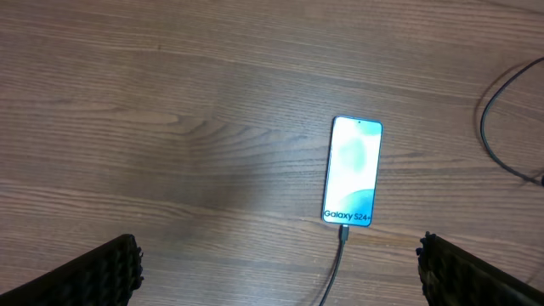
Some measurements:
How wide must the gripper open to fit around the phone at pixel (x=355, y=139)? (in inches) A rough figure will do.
3 inches
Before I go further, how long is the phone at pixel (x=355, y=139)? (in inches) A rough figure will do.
6 inches
